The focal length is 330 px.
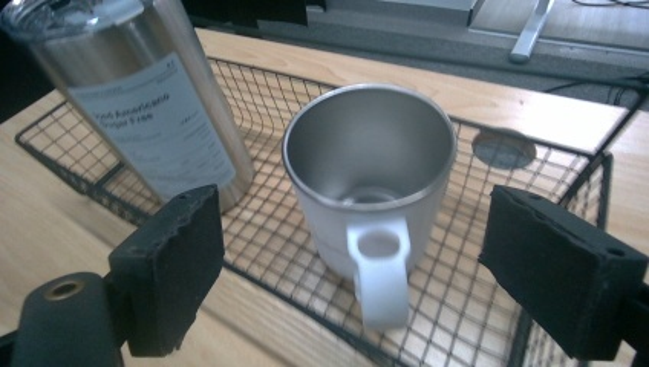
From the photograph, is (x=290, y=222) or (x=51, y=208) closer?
(x=290, y=222)

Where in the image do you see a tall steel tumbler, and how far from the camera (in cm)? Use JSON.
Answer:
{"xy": [144, 98], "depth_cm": 18.4}

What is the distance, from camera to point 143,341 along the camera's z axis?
6.4 centimetres

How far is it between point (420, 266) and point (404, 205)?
0.337ft

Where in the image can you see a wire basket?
(473, 305)

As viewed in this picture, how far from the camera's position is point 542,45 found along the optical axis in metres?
1.391

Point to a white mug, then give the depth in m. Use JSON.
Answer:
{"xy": [368, 176], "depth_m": 0.253}

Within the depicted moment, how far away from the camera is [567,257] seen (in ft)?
0.222

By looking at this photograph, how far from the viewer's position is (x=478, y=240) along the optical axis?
23.4 cm

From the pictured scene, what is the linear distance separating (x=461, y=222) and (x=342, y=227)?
129mm

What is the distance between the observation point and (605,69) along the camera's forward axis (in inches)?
49.24

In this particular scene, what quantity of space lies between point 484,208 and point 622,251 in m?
0.198

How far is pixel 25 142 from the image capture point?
0.796 feet

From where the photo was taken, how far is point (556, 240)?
70 mm

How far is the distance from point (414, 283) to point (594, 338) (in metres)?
0.161

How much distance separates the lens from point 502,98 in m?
0.320

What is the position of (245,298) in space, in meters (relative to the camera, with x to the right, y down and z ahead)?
(-0.055, 0.081, 0.232)

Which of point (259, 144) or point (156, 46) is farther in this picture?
point (259, 144)

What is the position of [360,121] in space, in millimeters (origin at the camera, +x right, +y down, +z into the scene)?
(24, -40, 216)
